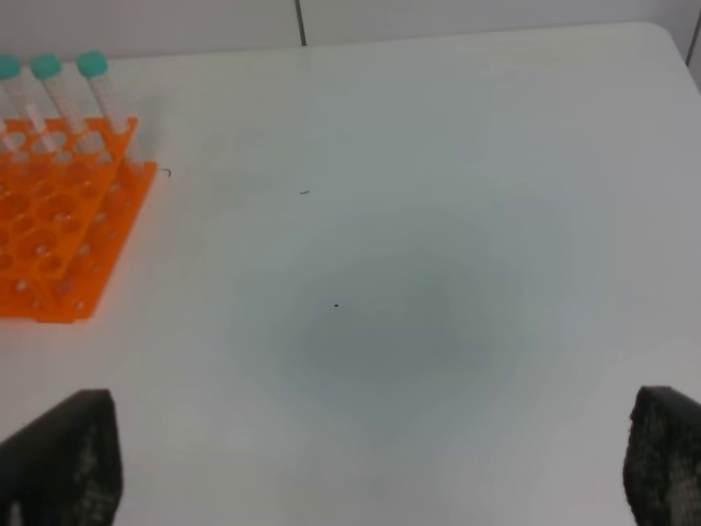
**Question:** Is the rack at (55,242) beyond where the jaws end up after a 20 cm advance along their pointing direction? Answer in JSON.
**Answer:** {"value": true}

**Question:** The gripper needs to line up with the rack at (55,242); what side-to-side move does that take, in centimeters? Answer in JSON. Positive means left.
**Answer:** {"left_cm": 21.6}

